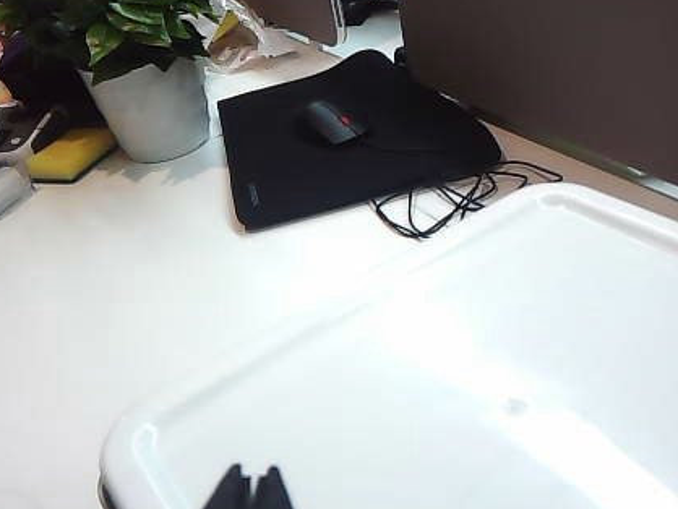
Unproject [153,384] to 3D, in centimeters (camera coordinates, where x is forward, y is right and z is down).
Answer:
(58.4, -14.6, 10.2)

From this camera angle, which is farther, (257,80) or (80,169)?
(257,80)

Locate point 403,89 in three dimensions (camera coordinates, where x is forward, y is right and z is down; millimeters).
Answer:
(940, 83, -212)

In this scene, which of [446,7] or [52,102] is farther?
[52,102]

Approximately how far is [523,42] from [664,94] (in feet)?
0.567

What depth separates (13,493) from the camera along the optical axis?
0.517 meters

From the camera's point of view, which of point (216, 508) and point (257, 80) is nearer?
point (216, 508)

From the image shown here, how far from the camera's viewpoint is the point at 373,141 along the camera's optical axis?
829mm

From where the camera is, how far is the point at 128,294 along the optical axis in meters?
0.701

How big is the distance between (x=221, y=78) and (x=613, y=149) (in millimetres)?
674

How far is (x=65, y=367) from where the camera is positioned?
0.624 metres

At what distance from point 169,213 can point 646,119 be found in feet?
1.633

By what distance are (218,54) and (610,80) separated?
0.745 m

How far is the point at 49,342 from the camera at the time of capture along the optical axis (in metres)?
0.658

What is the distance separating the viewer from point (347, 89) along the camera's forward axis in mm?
966

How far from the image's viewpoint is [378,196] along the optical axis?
2.491 feet

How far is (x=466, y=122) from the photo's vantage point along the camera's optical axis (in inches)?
33.00

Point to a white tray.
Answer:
(576,425)
